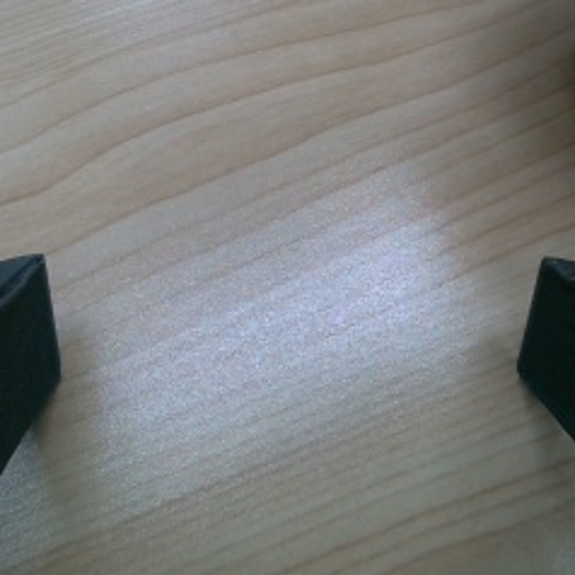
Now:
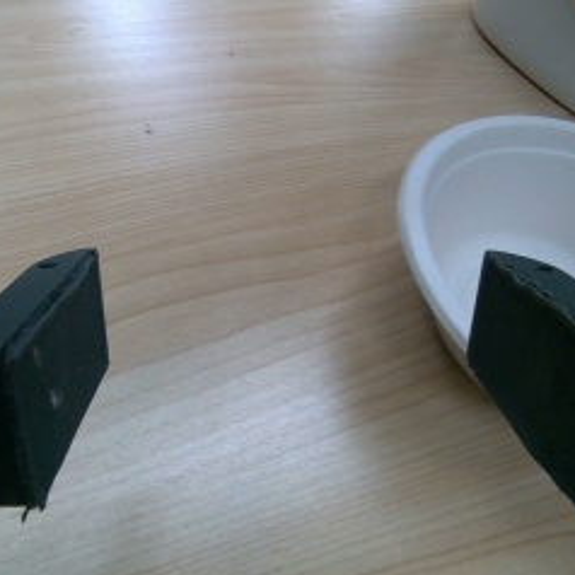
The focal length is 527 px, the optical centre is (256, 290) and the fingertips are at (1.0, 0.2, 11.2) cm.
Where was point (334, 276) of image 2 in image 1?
[434, 55]
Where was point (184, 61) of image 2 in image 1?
out of view
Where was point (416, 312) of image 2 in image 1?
out of view
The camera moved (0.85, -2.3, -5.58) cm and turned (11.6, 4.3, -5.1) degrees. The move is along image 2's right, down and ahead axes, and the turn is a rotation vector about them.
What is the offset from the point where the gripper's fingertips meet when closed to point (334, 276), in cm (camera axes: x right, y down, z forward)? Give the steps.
Match in image 1: (434, 55)
Lens distortion: small
With the camera's turn undone = (434, 55) rotated by (-11.6, -4.3, 5.1) degrees = (395, 191)
Parallax in y = 191 − 276 = -85 px
Pixels from centre = 191 − 290 = -99 px
Depth = (focal length × move down − pixels from centre × move ahead) / parallax = (527 × (-2.3) − (-99) × (-5.58)) / (-85) = (-1212.1 − 552.42) / (-85) = -1764.52 / (-85) = 20.8 cm
Right of the camera = (x − centre x) × depth / focal length = (334 − 256) × 20.8 / 527 = 3.1 cm
Down from the camera = (y − centre y) × depth / focal length = (276 − 290) × 20.8 / 527 = -0.6 cm
Offset = (right, down, depth) − fingertips = (3.1, -0.6, 20.8) − (1.0, 0.2, 11.2) = (2.1, -0.8, 9.6) cm
If I closed now, would that point be between the fingertips? no
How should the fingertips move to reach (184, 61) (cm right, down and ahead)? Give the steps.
Match in image 1: out of view, so can't triangulate
Estimated depth ≈ 27.1 cm
Right of the camera = (x − centre x) × depth / focal length = (184 − 256) × 27.1 / 527 = -3.7 cm
Down from the camera = (y − centre y) × depth / focal length = (61 − 290) × 27.1 / 527 = -11.8 cm
Offset = (right, down, depth) − fingertips = (-3.7, -11.8, 27.1) − (1.0, 0.2, 11.2) = (-4.7, -12.0, 15.9) cm
If I closed now, would that point be between the fingertips? no
